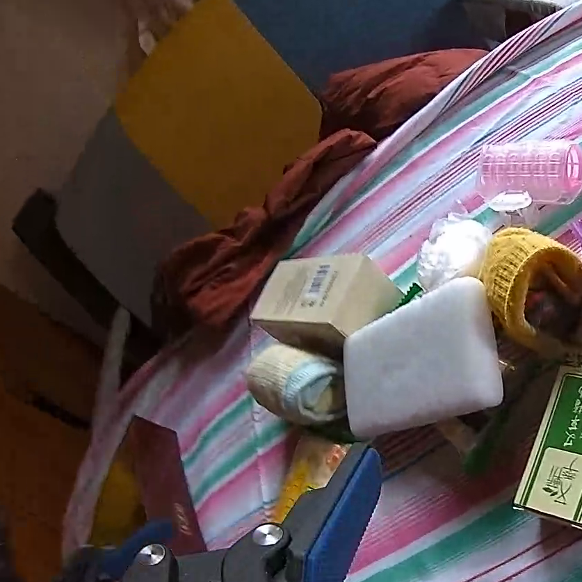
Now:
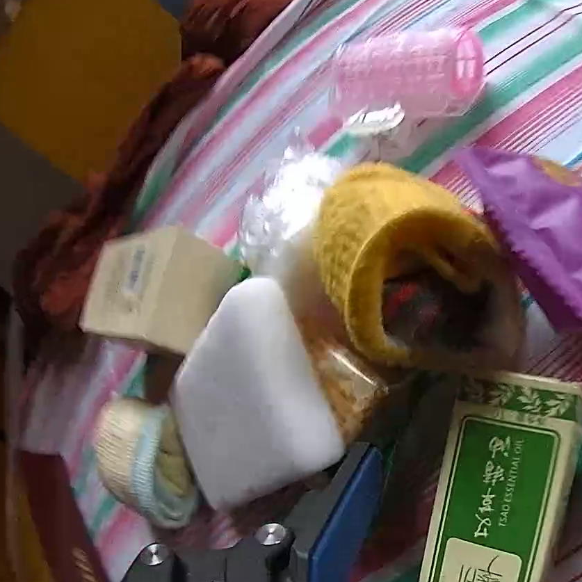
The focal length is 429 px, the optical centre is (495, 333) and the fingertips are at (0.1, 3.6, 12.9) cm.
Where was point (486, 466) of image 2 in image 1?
[576, 402]
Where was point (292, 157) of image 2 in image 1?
[454, 219]
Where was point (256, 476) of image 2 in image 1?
[424, 406]
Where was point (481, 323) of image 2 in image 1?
[578, 325]
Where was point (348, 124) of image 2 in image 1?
[490, 202]
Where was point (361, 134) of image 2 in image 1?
[500, 210]
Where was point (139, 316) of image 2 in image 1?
[322, 309]
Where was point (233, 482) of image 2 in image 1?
[395, 410]
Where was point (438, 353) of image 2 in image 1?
[550, 341]
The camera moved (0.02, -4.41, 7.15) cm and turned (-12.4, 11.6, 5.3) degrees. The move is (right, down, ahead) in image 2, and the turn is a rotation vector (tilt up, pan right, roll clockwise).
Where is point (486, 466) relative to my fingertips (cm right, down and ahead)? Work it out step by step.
Same point in image 1: (576, 402)
Lens distortion: small
With the camera's turn undone = (576, 402) rotated by (12.4, -11.6, -5.3) degrees = (489, 304)
Shift in y = 304 - 466 = -162 px
Pixels from centre = 304 - 333 = -29 px
Depth = (focal length * move down - pixels from centre * move ahead) / shift = (429 * (-4.41) - (-29) * 7.15) / (-162) = (-1891.89 - (-207.35)) / (-162) = -1684.54 / (-162) = 10.4 cm
Right of the camera = (x - centre x) * depth / focal length = (486 - 495) * 10.4 / 429 = -0.2 cm
Down from the camera = (y - centre y) * depth / focal length = (466 - 333) * 10.4 / 429 = 3.2 cm
Offset = (right, down, depth) - fingertips = (-0.2, 3.2, 10.4) - (0.1, 3.6, 12.9) = (-0.3, -0.4, -2.5) cm
Between the fingers? yes
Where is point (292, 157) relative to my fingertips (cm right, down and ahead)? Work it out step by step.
Same point in image 1: (454, 219)
Lens distortion: too large to triangulate
Depth by eye ~ 15.0 cm
Right of the camera ~ -8.3 cm
Down from the camera ~ -7.2 cm
Offset = (right, down, depth) - fingertips = (-8.3, -7.2, 15.0) - (0.1, 3.6, 12.9) = (-8.4, -10.8, 2.1) cm
Between the fingers? no
